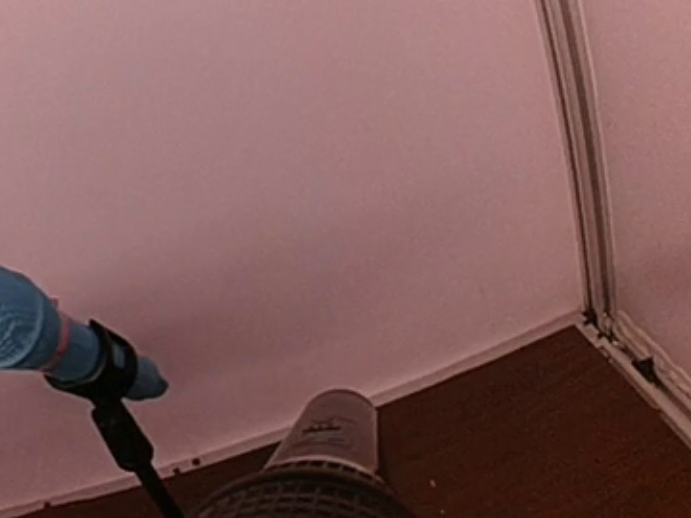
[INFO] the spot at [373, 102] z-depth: 0.58 meters.
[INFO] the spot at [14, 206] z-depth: 0.55 meters.
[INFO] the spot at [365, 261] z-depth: 0.65 meters.
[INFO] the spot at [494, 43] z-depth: 0.58 meters.
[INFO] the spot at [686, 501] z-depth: 0.47 meters.
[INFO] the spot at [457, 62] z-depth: 0.58 meters.
